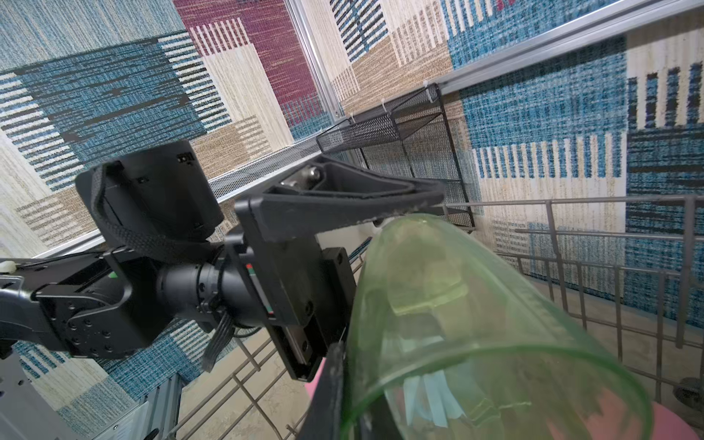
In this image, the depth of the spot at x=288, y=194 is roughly 106 millimeters.
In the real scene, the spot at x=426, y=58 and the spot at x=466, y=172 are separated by 229 millimeters, point to point.
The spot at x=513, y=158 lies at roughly 444 millimeters from the camera.
